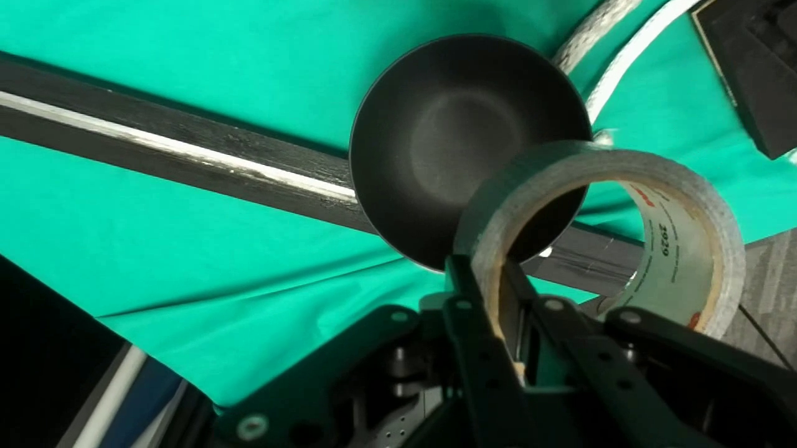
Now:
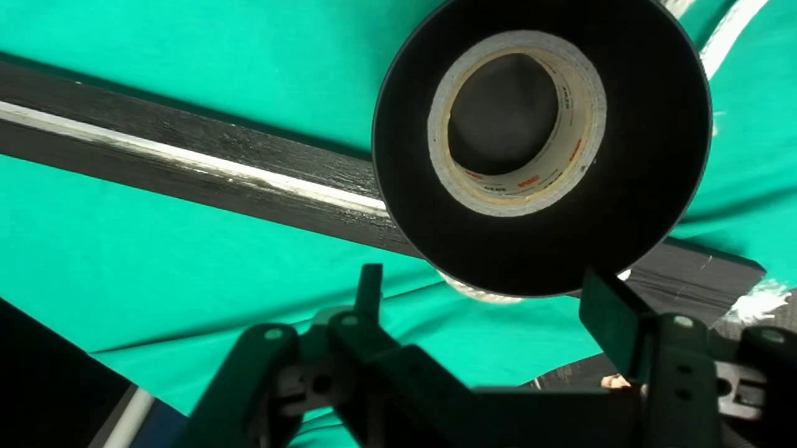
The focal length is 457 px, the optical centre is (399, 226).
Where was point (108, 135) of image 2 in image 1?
[130, 132]
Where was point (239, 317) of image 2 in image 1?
[231, 286]
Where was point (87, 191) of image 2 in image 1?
[105, 177]
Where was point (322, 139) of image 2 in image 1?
[308, 139]
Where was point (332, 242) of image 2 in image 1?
[314, 223]
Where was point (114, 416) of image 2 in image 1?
[102, 382]
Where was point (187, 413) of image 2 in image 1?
[180, 372]
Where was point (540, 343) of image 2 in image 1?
hidden
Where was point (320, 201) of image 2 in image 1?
[305, 189]
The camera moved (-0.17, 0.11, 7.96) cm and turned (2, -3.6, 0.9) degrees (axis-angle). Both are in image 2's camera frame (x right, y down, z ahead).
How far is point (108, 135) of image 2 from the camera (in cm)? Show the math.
Same point in image 1: (130, 132)
Lens distortion: small
Corrected for the turn = (130, 132) rotated by (-2, 3.6, -0.9) degrees = (168, 155)
Disparity in x = 168 − 108 = 60 px
Pixels from centre = 168 − 399 = -231 px
Depth = (focal length × move right − pixels from centre × move ahead) ÷ disparity = (457 × (-0.17) − (-231) × 7.96) ÷ 60 = (-77.69 − (-1838.76)) ÷ 60 = 1761.07 ÷ 60 = 29.4 cm
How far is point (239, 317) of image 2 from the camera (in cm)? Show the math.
Same point in image 1: (231, 286)
Lens distortion: small
Corrected for the turn = (231, 286) rotated by (-2, 3.6, -0.9) degrees = (263, 303)
Disparity in x = 263 − 239 = 24 px
Pixels from centre = 263 − 399 = -136 px
Depth = (focal length × move right − pixels from centre × move ahead) ÷ disparity = (457 × (-0.17) − (-136) × 7.96) ÷ 24 = (-77.69 − (-1082.56)) ÷ 24 = 1004.87 ÷ 24 = 41.9 cm
